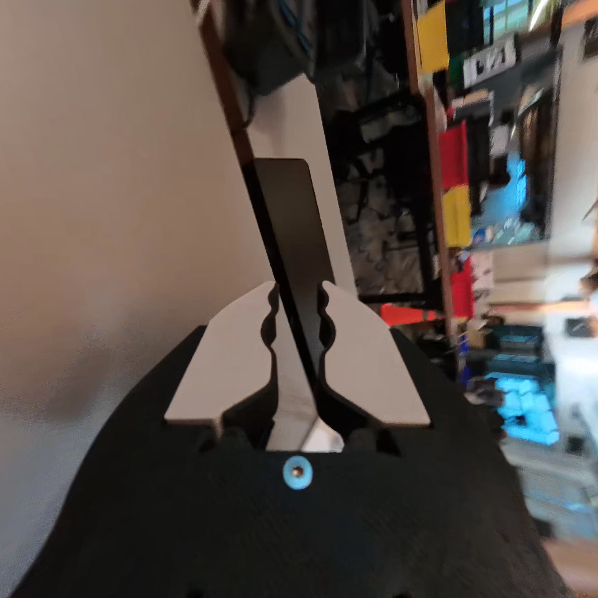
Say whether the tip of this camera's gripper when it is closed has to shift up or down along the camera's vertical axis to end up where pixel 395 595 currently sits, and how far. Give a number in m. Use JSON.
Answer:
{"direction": "down", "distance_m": 0.051}

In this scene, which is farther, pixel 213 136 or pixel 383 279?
pixel 383 279

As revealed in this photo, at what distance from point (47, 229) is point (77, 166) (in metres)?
0.034

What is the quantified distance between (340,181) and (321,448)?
1992 mm

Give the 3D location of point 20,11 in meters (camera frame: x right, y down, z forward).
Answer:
(-0.115, -0.119, 0.104)

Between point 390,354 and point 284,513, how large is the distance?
0.182 feet

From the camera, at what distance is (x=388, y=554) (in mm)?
41

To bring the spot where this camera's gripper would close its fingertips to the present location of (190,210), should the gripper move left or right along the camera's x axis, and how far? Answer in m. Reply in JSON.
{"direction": "left", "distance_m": 0.071}

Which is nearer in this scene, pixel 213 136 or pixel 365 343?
pixel 365 343

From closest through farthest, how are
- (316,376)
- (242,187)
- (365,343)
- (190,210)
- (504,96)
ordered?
(365,343), (190,210), (242,187), (316,376), (504,96)

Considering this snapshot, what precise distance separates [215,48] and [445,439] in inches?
10.65

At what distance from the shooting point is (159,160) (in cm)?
14.9

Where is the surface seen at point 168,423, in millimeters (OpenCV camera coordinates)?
(-33, 31, 63)

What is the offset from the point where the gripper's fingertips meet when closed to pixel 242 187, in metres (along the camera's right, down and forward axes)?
(-0.045, -0.083, 0.059)

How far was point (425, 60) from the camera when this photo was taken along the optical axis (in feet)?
3.663

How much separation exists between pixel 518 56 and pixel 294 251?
2.360 metres

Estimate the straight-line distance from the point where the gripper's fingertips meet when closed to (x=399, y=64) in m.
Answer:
1.591

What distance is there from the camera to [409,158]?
150.1 cm

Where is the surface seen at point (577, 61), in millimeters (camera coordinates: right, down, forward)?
(4717, -4012, 4244)

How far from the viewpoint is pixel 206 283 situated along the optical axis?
172mm

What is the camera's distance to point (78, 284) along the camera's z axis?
11.6 centimetres

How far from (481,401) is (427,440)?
185.27 inches

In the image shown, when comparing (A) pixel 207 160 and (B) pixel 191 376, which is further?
(A) pixel 207 160

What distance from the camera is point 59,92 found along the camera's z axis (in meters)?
0.113

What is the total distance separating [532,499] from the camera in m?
4.663

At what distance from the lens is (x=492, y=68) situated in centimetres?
161.7

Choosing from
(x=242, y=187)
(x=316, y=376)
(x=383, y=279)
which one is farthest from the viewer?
(x=383, y=279)
